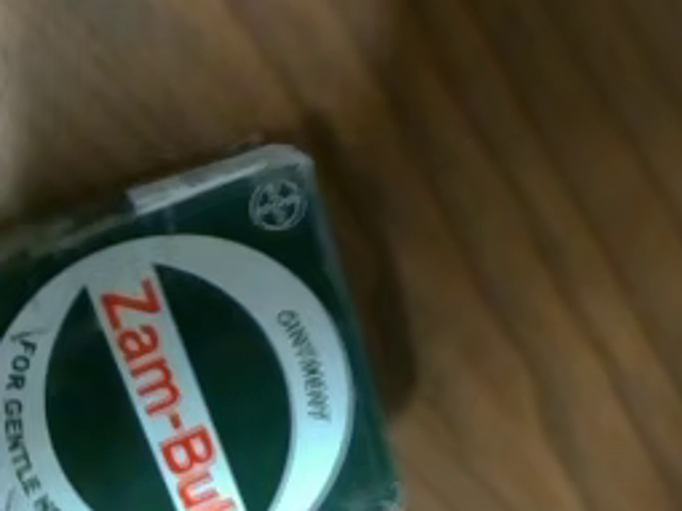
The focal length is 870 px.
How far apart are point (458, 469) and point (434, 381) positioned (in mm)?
20

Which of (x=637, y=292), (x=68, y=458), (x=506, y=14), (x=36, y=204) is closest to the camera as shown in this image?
(x=68, y=458)

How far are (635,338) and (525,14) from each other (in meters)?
0.071

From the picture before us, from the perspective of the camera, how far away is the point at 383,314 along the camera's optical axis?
0.164m

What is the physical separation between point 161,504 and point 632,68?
0.388ft

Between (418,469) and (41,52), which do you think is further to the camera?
(418,469)

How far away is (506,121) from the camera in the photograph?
164 millimetres

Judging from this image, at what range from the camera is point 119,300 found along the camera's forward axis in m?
0.116

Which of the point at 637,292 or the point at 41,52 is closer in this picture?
the point at 41,52

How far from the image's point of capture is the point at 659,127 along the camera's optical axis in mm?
176

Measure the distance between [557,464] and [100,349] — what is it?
4.28 inches

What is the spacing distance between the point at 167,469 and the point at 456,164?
7.7cm

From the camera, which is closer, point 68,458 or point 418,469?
point 68,458

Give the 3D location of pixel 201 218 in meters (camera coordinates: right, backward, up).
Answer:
(-0.019, -0.119, 0.005)

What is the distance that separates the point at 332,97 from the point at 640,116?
0.063 m

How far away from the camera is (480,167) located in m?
0.164

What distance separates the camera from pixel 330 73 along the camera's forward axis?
151 mm

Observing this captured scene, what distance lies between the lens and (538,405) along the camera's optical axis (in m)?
0.180

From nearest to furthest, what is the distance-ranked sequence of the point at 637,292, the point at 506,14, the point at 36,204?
the point at 36,204, the point at 506,14, the point at 637,292

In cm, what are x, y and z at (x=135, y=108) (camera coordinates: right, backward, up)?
(-3.4, -14.1, 2.4)

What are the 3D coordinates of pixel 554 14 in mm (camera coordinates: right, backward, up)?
(39, -163, 44)

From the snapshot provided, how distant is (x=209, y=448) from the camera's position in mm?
123

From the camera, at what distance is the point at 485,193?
16.6 centimetres
